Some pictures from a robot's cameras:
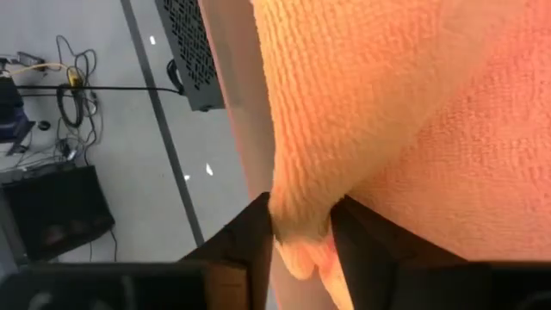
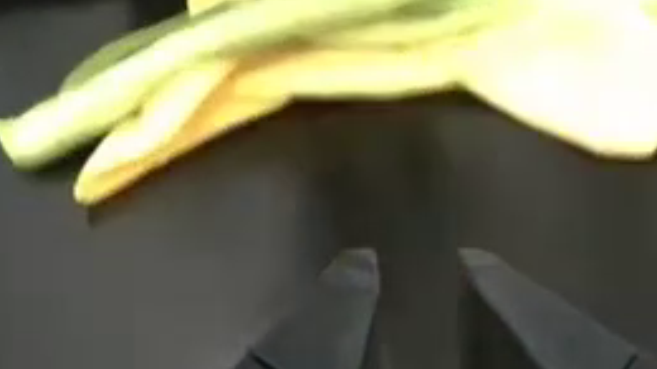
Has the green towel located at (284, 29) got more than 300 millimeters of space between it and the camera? Yes
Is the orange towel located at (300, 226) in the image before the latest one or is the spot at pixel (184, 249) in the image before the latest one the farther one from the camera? The spot at pixel (184, 249) in the image before the latest one is more distant.
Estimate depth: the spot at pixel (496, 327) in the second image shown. Its depth is about 84 millimeters.
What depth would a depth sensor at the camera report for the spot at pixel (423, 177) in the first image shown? Maybe 110 millimeters.
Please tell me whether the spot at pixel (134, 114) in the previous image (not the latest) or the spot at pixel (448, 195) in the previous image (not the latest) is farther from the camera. the spot at pixel (134, 114) in the previous image (not the latest)
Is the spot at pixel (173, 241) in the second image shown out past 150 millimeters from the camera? Yes
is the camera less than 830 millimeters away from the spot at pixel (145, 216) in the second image Yes
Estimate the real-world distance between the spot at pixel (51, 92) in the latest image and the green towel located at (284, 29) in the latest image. ~148 millimeters
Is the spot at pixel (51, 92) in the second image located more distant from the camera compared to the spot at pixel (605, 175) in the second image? Yes
